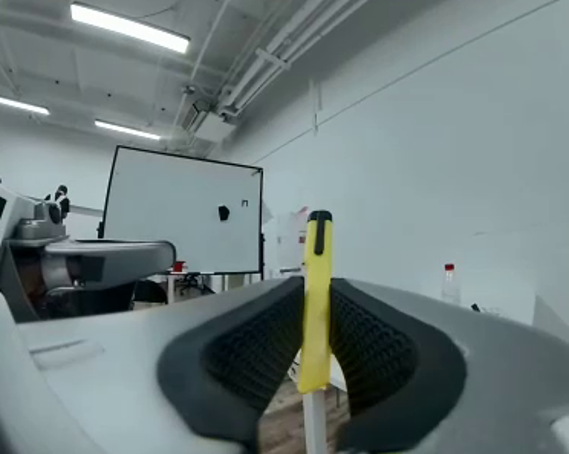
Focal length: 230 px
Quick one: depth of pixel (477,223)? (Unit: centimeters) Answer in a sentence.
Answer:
The camera is separated from pixel (477,223) by 90.1cm.
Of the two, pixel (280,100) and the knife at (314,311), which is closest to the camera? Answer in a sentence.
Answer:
Depth-wise, of pixel (280,100) and the knife at (314,311), the nearer is the knife at (314,311).
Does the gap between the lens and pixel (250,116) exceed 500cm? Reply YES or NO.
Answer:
NO.
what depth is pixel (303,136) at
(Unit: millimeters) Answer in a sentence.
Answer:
The camera sees pixel (303,136) at a depth of 2121mm.
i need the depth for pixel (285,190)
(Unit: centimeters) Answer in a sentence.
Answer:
The camera sees pixel (285,190) at a depth of 237.4cm.
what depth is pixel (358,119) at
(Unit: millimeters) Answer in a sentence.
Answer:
The distance from the camera to pixel (358,119) is 1529mm.
